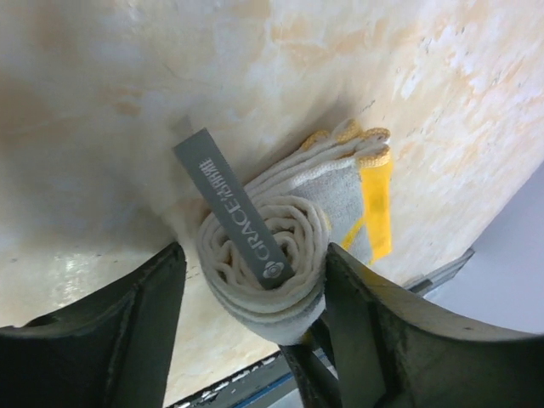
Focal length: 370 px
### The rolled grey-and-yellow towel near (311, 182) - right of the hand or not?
Yes.

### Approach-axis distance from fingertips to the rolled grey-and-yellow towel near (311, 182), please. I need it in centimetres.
2.3 centimetres.

